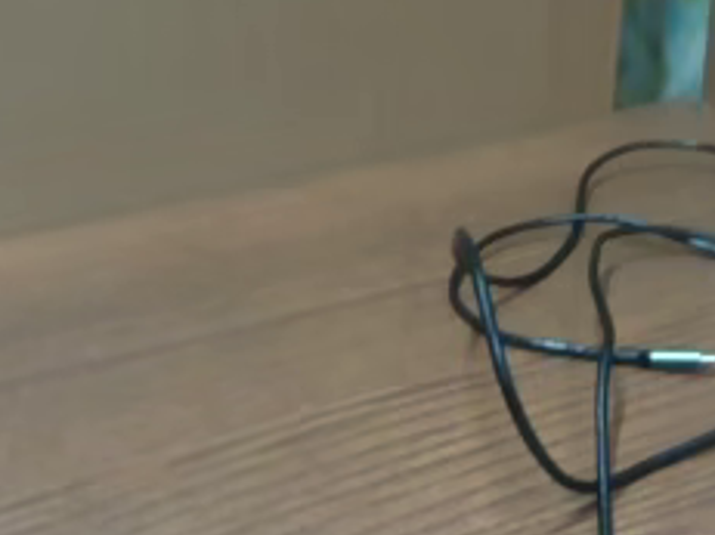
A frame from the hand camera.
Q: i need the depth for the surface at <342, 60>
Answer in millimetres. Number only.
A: 653
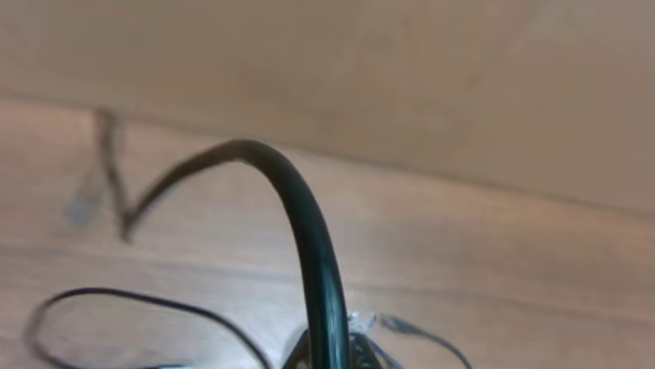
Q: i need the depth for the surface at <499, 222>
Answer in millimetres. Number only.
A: 673
